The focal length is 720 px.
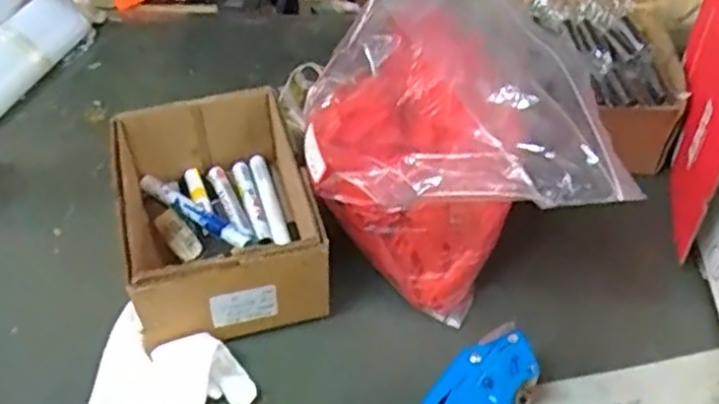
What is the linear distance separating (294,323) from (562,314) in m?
0.22

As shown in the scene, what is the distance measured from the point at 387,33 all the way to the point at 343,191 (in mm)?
131

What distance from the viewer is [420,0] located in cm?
57.2

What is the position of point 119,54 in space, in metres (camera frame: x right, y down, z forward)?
(-0.283, -0.174, 0.844)

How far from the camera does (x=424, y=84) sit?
1.852 ft

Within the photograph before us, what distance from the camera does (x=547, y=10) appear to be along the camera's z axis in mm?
737

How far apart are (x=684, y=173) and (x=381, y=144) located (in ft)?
0.90

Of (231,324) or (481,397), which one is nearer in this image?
(481,397)

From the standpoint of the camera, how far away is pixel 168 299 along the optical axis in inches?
20.36

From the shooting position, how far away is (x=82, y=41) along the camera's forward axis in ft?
2.74

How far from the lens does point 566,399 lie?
539mm

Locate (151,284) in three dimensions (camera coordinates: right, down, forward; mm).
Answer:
(-147, 58, 504)

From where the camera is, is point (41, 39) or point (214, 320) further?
point (41, 39)

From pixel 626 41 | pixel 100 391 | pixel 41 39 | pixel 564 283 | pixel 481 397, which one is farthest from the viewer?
pixel 41 39

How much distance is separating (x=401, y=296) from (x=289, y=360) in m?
0.10

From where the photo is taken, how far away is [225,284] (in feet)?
1.72

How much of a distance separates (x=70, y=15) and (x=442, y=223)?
53.3cm

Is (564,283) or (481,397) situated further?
(564,283)

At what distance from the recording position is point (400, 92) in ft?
1.85

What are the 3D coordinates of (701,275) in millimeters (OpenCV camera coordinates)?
(288, 62, 601)

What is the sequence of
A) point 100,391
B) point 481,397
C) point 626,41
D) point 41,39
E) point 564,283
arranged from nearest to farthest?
point 481,397 → point 100,391 → point 564,283 → point 626,41 → point 41,39

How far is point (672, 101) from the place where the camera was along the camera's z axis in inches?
25.28

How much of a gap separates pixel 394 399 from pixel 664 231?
287mm
